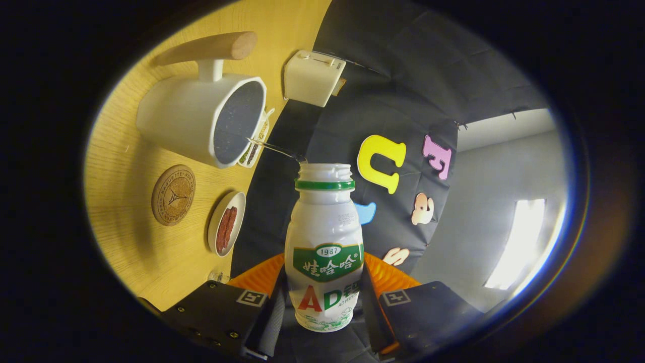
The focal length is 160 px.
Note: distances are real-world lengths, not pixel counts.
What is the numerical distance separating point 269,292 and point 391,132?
0.96 meters

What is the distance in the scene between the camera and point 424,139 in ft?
2.98

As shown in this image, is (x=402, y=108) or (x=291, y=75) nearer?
(x=291, y=75)

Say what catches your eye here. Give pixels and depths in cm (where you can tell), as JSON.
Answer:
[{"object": "small white bottle", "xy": [324, 242], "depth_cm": 9.3}, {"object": "round cork coaster", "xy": [173, 194]}, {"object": "flat packet", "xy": [255, 142]}, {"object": "small white dish", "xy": [227, 223], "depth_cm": 33.8}, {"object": "white cup", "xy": [202, 118], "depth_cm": 6.2}, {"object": "wooden table", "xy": [126, 242]}]

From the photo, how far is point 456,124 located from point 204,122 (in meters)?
1.62

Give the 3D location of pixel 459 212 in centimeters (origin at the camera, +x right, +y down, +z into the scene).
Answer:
(105.8, 22.3, 97.7)

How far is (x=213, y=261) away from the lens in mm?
308

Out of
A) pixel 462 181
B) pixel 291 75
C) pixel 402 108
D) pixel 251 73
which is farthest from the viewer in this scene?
pixel 462 181

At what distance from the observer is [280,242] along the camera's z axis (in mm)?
734

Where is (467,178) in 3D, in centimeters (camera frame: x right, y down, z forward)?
(114.8, -8.5, 96.8)

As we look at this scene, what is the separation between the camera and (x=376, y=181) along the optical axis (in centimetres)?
83.0

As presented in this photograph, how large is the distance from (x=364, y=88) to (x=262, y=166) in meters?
0.74

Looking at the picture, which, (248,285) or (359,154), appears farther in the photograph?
(359,154)

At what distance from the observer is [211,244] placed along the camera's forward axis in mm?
256

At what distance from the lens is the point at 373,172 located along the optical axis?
0.82 meters

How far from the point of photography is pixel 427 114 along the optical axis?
0.90 metres

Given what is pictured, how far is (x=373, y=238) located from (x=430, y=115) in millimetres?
1042

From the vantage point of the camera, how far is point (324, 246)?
9.3 cm
